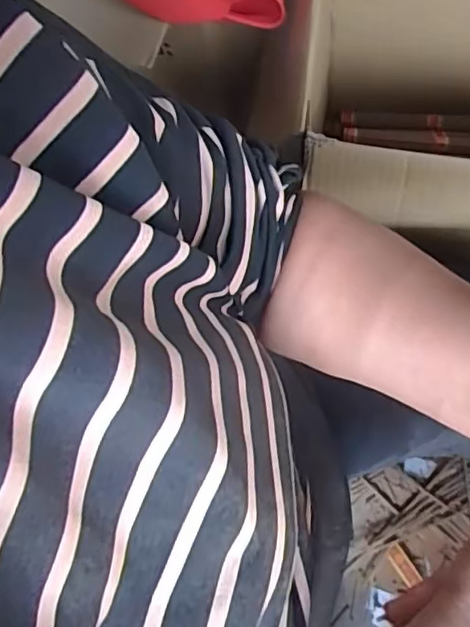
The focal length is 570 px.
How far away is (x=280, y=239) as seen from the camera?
290 mm

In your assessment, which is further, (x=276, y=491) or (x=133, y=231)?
(x=276, y=491)

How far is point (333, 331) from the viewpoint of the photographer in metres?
0.28

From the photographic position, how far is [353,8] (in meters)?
0.69

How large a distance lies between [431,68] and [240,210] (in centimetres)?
65.0

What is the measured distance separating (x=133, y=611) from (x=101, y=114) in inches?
6.28

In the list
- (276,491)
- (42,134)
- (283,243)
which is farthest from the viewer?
(283,243)

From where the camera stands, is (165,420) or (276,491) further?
(276,491)

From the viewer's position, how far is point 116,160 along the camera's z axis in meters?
0.19

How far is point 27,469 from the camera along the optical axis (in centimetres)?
17.4

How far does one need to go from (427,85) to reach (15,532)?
0.82 m

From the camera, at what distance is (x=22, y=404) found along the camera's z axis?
17.3cm

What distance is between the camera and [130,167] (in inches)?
7.63

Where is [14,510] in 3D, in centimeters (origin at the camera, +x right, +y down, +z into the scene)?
(-5.6, 5.0, 17.3)

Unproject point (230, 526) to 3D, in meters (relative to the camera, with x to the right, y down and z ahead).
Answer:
(0.001, 0.070, 0.209)

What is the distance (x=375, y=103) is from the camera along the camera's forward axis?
85.0 cm

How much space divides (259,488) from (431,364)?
0.302 ft

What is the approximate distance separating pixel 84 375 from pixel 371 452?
335 millimetres

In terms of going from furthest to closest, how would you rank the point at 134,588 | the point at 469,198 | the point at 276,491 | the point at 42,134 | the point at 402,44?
the point at 402,44 → the point at 469,198 → the point at 276,491 → the point at 134,588 → the point at 42,134

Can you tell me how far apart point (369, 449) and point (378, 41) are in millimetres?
568

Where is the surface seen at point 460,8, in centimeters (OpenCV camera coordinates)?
(29.0, -39.5, 65.7)

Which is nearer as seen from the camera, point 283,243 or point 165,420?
point 165,420

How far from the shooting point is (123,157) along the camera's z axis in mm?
191
